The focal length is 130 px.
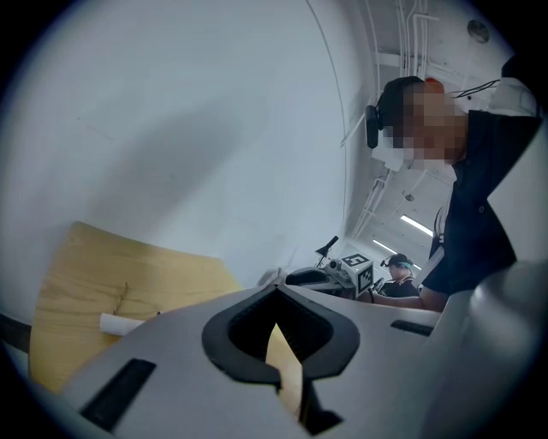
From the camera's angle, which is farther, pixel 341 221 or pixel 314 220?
pixel 341 221

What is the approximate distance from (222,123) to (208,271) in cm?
54.1

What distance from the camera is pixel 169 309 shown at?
0.702 feet

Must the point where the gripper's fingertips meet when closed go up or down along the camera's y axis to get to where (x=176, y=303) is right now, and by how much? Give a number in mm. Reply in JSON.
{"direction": "down", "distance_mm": 154}

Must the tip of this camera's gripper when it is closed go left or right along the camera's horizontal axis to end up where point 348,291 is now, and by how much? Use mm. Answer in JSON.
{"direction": "right", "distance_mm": 148}

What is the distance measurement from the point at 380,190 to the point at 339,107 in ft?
6.59

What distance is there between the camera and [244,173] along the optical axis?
51.5 centimetres

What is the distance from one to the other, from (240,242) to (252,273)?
1.244ft

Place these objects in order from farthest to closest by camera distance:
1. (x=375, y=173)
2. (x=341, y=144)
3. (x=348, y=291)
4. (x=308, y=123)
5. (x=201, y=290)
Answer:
1. (x=375, y=173)
2. (x=341, y=144)
3. (x=308, y=123)
4. (x=201, y=290)
5. (x=348, y=291)

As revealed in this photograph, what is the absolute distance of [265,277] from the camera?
1141mm

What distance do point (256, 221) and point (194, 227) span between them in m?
0.33

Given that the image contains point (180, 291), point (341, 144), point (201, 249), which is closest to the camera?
point (180, 291)

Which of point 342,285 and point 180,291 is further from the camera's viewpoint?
point 180,291

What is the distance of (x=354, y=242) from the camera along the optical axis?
5.21 m

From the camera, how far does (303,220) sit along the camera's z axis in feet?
3.84

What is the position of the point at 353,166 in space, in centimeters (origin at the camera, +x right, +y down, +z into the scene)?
(115.2, -77.0, 164.9)

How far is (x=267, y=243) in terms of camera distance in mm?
897

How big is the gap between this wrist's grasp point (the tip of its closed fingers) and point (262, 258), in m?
0.88

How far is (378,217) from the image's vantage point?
4.20 meters

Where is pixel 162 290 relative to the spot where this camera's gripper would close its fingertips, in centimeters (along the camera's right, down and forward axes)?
(-29.3, 12.7, 13.5)

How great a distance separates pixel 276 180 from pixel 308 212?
23.66 inches

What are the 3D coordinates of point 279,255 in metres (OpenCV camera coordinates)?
(0.049, 0.330, 1.146)

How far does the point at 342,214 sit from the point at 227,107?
8.785 feet

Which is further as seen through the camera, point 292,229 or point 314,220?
point 314,220

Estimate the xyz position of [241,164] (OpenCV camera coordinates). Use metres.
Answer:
(-0.131, -0.219, 0.482)

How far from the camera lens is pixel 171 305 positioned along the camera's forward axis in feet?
0.75

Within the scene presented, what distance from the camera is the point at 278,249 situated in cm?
108.2
